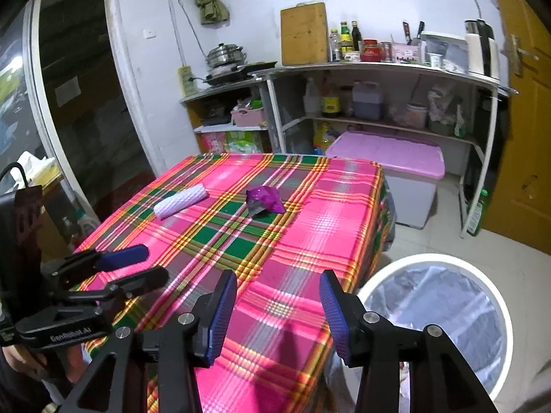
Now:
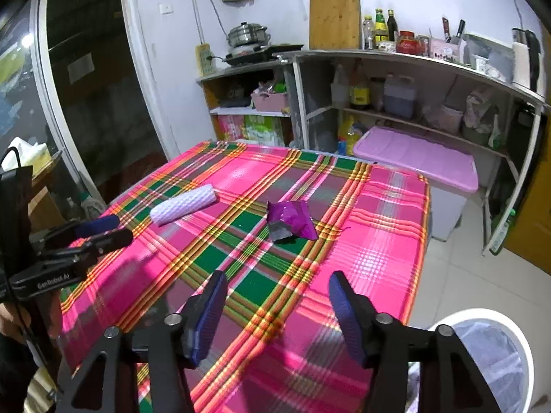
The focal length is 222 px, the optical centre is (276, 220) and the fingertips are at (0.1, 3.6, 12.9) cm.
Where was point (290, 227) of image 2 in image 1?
[263, 204]
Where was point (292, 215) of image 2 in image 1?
[264, 195]
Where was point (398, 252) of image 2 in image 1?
[349, 214]
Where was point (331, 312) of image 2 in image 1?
[296, 256]
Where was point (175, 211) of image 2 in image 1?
[174, 206]
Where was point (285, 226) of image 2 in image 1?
[260, 205]
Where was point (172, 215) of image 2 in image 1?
[172, 209]
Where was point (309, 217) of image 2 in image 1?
[278, 198]
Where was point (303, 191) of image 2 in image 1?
[274, 183]
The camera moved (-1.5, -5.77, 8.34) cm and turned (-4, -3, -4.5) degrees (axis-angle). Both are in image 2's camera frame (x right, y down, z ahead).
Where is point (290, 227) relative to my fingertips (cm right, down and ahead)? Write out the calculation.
Match in image 1: (263, 204)
Lens distortion: small
Corrected for the turn = (263, 204) rotated by (4, 3, 4.5) degrees = (276, 188)
Disparity in y = 188 - 227 = -39 px
Pixels from centre = 188 - 220 = -32 px
Depth = (focal length · move down - pixels from centre · move ahead) / disparity = (222 · (-5.77) - (-32) · 8.34) / (-39) = (-1280.94 - (-266.88)) / (-39) = -1014.06 / (-39) = 26.0 cm
Right of the camera = (x - centre x) · depth / focal length = (290 - 276) · 26.0 / 222 = 1.6 cm
Down from the camera = (y - centre y) · depth / focal length = (227 - 220) · 26.0 / 222 = 0.8 cm
From the fingertips = (right, down, depth) - fingertips = (1.6, 0.8, 26.0) - (0.1, 3.6, 12.9) = (1.5, -2.8, 13.1) cm
Between the fingers? no
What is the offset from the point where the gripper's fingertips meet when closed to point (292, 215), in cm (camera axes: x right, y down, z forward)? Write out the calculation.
Match in image 1: (264, 195)
Lens distortion: small
Corrected for the turn = (264, 195) rotated by (4, 3, 4.5) degrees = (278, 179)
Disparity in y = 179 - 215 = -36 px
Pixels from centre = 179 - 220 = -41 px
Depth = (focal length · move down - pixels from centre · move ahead) / disparity = (222 · (-5.77) - (-41) · 8.34) / (-36) = (-1280.94 - (-341.94)) / (-36) = -939 / (-36) = 26.1 cm
Right of the camera = (x - centre x) · depth / focal length = (292 - 276) · 26.1 / 222 = 1.9 cm
Down from the camera = (y - centre y) · depth / focal length = (215 - 220) · 26.1 / 222 = -0.6 cm
From the fingertips = (right, down, depth) - fingertips = (1.9, -0.6, 26.1) - (0.1, 3.6, 12.9) = (1.8, -4.2, 13.2) cm
Between the fingers? no
